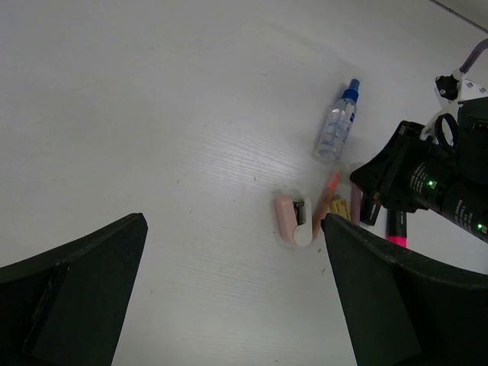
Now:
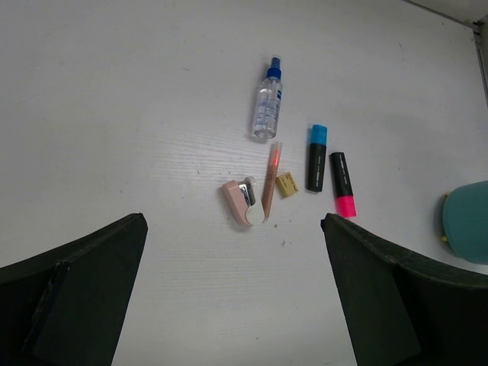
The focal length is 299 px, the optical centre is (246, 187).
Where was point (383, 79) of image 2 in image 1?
hidden
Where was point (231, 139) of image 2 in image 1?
[293, 153]
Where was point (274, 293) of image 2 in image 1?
[303, 320]
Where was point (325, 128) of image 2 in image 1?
hidden
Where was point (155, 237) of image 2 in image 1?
[200, 234]
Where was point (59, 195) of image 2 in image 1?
[121, 173]
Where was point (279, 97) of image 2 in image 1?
[351, 120]
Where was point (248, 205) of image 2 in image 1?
[298, 223]
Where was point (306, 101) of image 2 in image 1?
[378, 130]
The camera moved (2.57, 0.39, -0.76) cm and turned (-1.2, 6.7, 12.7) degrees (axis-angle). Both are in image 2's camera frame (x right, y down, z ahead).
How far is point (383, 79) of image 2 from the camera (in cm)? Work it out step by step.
Match in image 1: hidden, so can't triangulate
Depth by eye ≈ 56.3 cm
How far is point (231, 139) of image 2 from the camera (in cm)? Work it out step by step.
Match in image 1: (293, 153)
Lens distortion: small
Without the rotation = (293, 153) rotated by (1.2, -6.7, -12.7) degrees = (249, 141)
Disparity in x = 249 - 231 = 18 px
Pixels from centre = 249 - 246 = 3 px
Depth = (focal length · move right - pixels from centre · move ahead) / disparity = (299 · 2.57 - 3 · (-0.76)) / 18 = (768.43 - (-2.28)) / 18 = 770.71 / 18 = 42.8 cm
